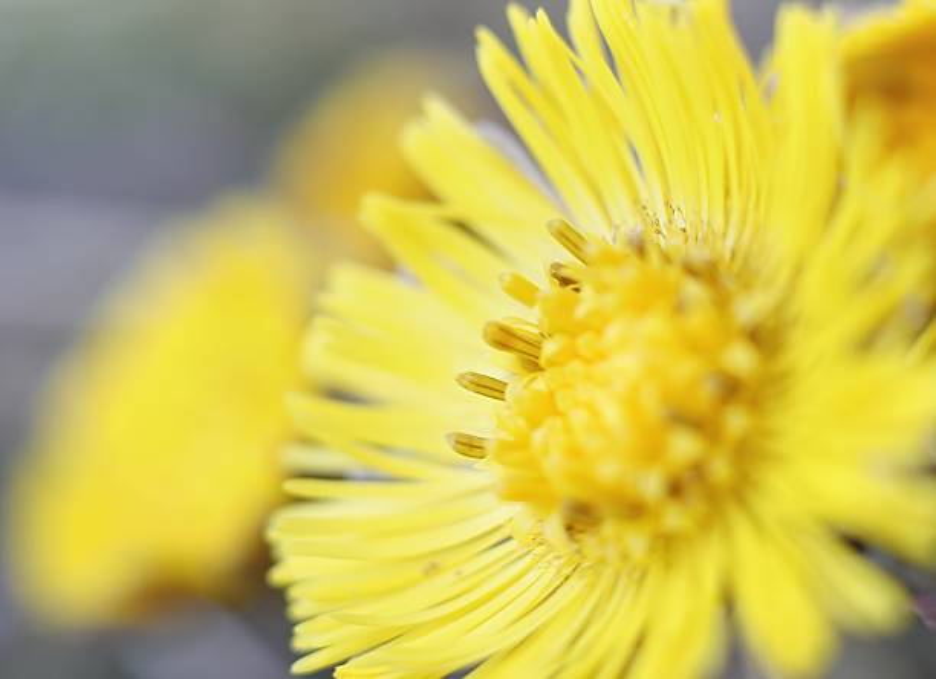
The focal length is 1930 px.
Measured from the camera, the closer of the stamen located at (514, 340) and the yellow flower located at (165, 427) is the stamen.
distance from the stamen located at (514, 340) to the yellow flower located at (165, 427) is roughly 0.039 m
